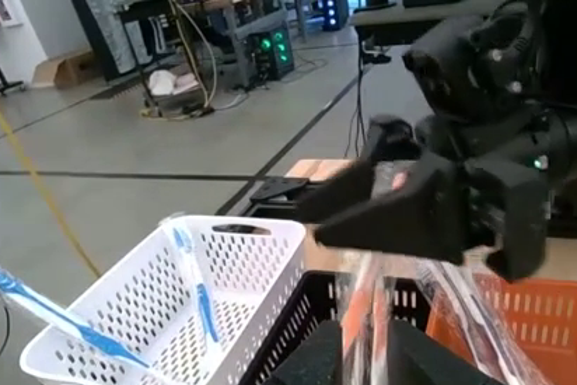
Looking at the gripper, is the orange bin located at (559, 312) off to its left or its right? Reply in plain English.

Confirmed: right.

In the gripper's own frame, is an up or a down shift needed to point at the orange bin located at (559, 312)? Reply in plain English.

The gripper should go down.

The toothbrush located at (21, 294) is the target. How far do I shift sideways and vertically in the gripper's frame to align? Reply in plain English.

It's 22.0 centimeters left and 7.8 centimeters down in the gripper's frame.

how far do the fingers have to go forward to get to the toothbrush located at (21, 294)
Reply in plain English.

Around 19.1 centimeters to go.

